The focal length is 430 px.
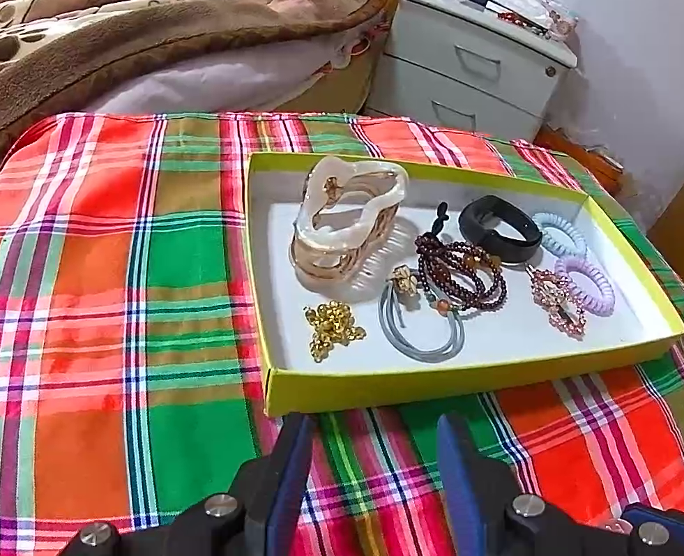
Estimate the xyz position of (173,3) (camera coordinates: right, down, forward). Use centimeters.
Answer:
(-23.4, -37.6, 46.7)

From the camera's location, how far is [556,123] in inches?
41.61

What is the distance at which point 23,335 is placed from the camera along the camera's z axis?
6.33 inches

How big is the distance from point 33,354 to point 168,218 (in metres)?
0.110

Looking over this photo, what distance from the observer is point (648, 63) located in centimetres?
96.1

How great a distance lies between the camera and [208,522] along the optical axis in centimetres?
6.9

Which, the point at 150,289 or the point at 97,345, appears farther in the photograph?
the point at 150,289

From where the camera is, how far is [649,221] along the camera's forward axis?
1.247 meters

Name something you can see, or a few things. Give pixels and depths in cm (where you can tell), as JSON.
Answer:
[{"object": "yellow-green tray", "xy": [449, 377], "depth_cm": 17.0}, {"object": "black band", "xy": [501, 227]}, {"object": "rhinestone brooch", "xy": [557, 297], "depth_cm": 25.5}, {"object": "gold chain", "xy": [334, 325]}, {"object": "white nightstand", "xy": [470, 63], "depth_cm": 80.9}, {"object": "dark bead bracelet", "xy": [463, 269]}]

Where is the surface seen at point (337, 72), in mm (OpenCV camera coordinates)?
(-14, -415, 799)

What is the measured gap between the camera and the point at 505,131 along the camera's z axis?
87.5 centimetres

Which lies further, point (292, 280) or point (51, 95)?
point (51, 95)

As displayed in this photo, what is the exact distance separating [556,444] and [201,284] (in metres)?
0.195

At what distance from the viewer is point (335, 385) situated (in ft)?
0.511

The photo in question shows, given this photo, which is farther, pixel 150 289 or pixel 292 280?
pixel 292 280

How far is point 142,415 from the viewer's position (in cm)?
15.5

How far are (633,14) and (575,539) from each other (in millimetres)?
1460

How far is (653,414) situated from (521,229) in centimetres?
16.5
